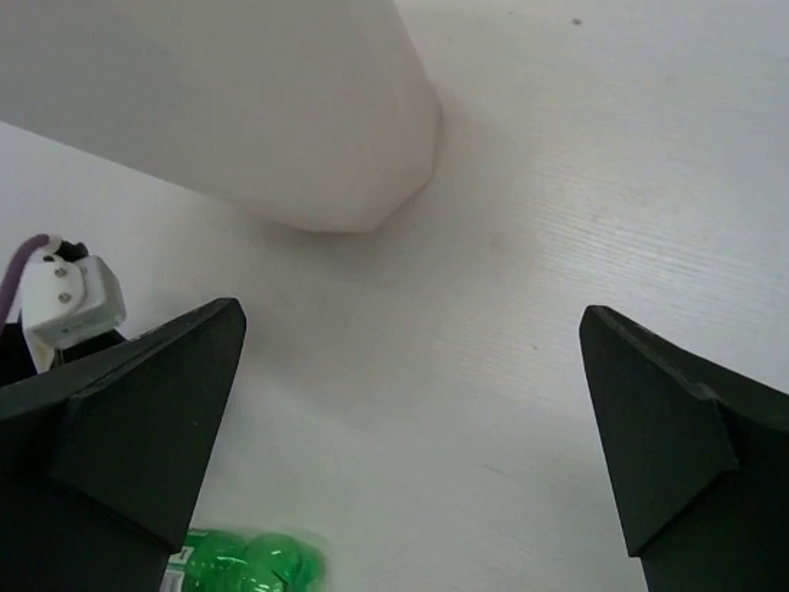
- I want to know the distance between the gripper fingertips and the green bottle. Give it in cm.
= 30.4
